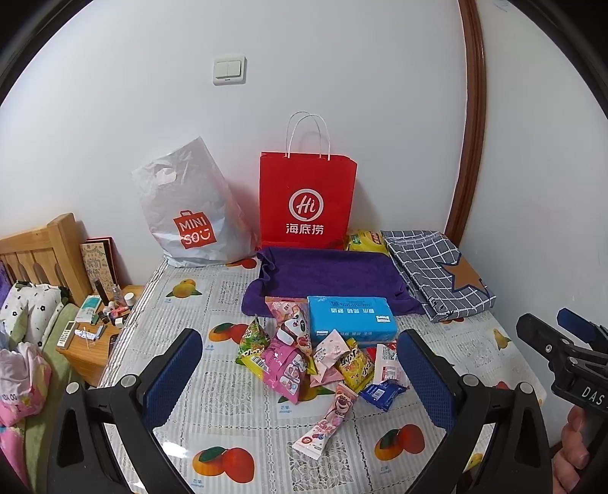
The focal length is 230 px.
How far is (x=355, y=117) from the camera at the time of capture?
558mm

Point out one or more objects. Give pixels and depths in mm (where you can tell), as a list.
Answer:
- long pink packet (327, 422): 256 mm
- wooden nightstand (96, 345)
- grey Miniso plastic bag (188, 216): 490 mm
- folded checked cloth (437, 269): 592 mm
- red paper bag (306, 201): 556 mm
- yellow packet (366, 241): 661 mm

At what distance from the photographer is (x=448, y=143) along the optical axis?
0.60 metres

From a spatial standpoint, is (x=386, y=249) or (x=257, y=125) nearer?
(x=257, y=125)

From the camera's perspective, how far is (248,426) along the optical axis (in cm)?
26.0

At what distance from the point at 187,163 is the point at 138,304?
32.5 centimetres

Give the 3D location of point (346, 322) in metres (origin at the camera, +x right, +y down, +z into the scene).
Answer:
(0.077, 0.096, 0.374)

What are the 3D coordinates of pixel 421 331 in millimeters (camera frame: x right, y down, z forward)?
(256, 141, 432)

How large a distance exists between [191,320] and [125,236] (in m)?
0.51

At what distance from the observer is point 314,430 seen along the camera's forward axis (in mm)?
247

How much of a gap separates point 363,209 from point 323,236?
20.0cm

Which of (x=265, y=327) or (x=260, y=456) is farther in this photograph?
(x=265, y=327)

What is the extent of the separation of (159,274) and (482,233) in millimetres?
1008

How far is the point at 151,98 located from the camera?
442 mm

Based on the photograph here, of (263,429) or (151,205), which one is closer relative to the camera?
(263,429)

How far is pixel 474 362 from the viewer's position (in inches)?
13.62

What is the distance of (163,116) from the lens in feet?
1.58

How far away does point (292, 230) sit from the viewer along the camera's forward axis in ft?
1.95
